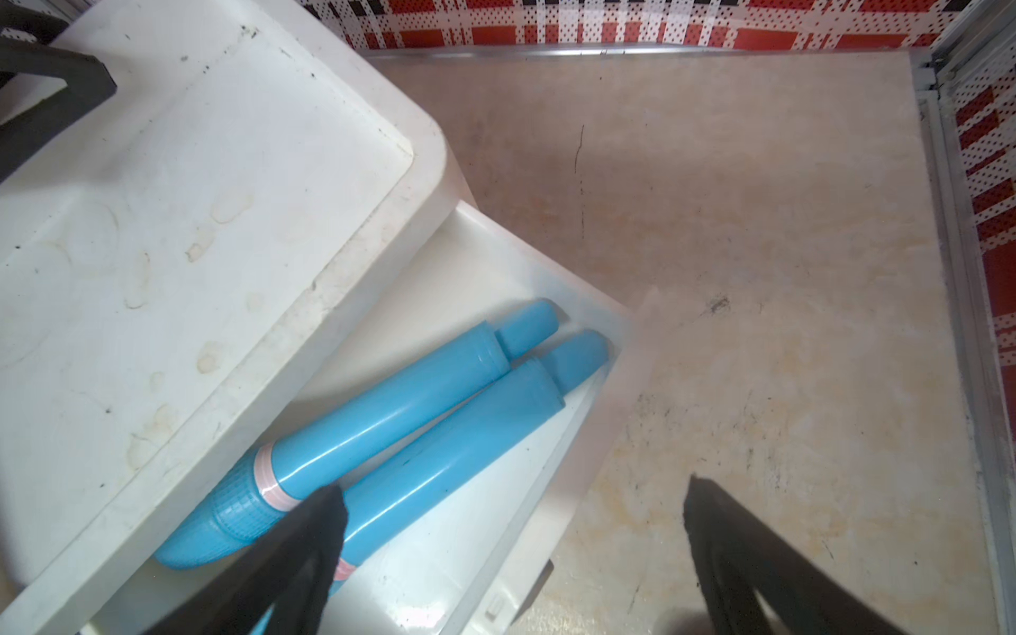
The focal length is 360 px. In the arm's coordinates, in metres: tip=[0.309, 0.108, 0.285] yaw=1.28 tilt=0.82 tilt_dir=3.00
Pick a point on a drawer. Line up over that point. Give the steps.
Drawer: pixel (578, 439)
Spot straight below the gripper: (534, 491)
Offset right in the image ≈ 0.019 m
Offset up in the image ≈ 0.019 m
Image right, in the arm's axes = (cos(yaw), sin(yaw)) = (cos(1.28), sin(1.28)) = (0.287, 0.958)
Image up, in the arm's axes = (-sin(yaw), cos(yaw)) = (-0.958, 0.287)
Move = offset right × image right + offset up × image up = 0.019 × (0.287, 0.958) + 0.019 × (-0.958, 0.287) = (-0.013, 0.024) m
Goal = tip + move = (0.309, 0.108) + (-0.013, 0.024) = (0.296, 0.132) m
Length of the move = √((-0.013)² + 0.024²) = 0.027 m
Lined up before moving (within 0.02 m)? 0.027 ≥ 0.02, so no
